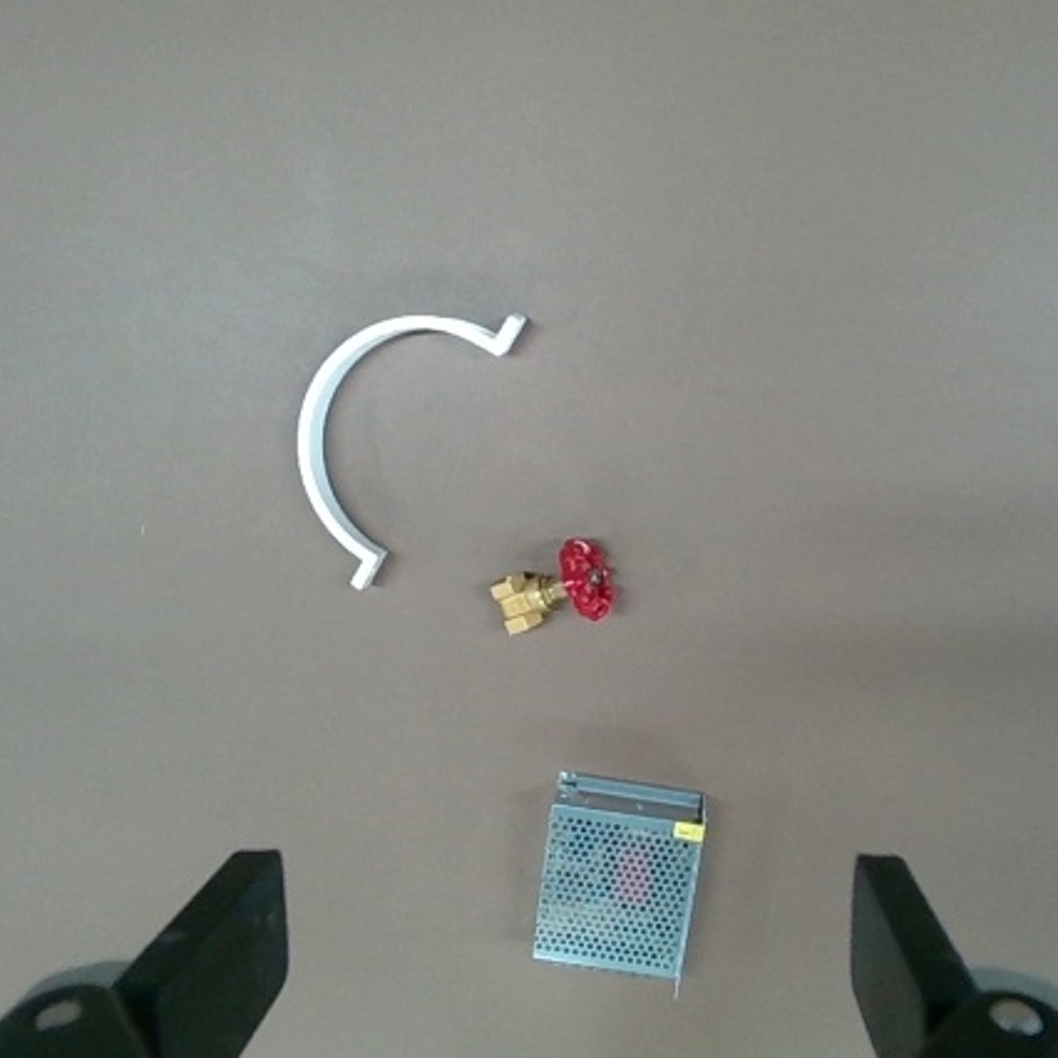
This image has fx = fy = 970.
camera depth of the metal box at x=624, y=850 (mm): 619
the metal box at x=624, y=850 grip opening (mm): 98
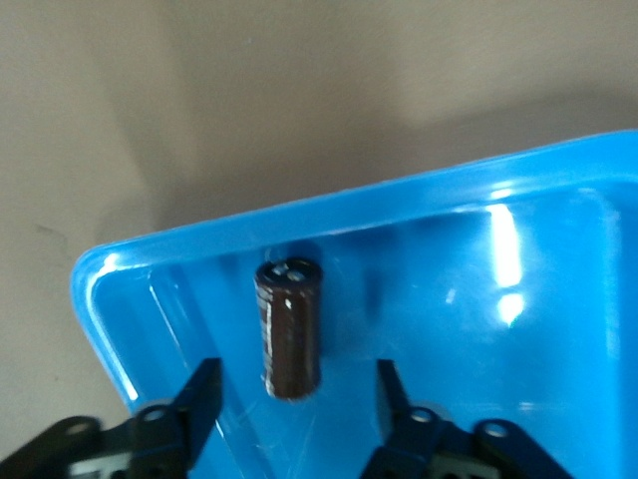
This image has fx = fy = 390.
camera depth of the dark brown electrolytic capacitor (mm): 160
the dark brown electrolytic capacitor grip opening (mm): 24
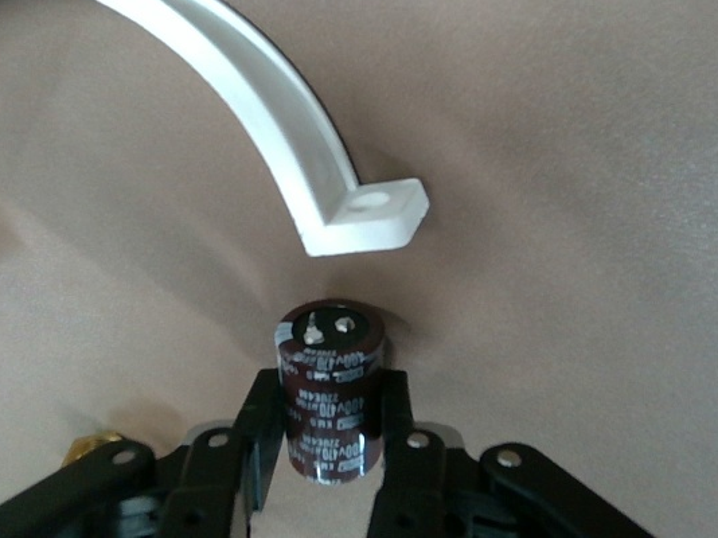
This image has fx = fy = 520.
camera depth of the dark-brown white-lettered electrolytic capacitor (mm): 137
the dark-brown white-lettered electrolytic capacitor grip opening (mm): 25
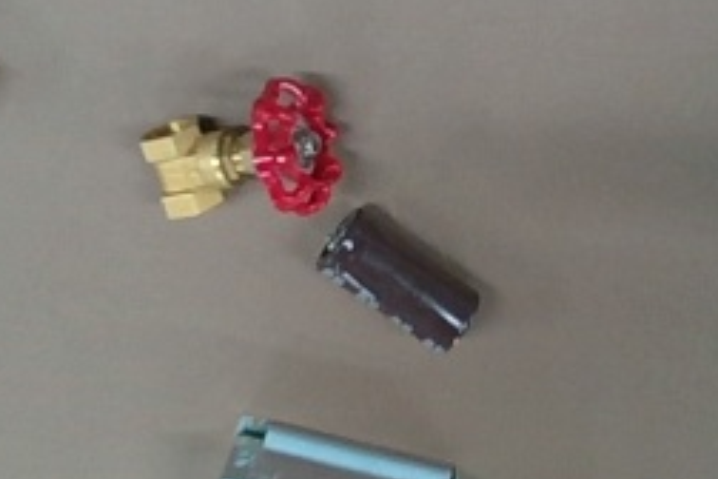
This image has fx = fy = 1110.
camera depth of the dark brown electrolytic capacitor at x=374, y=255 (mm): 433
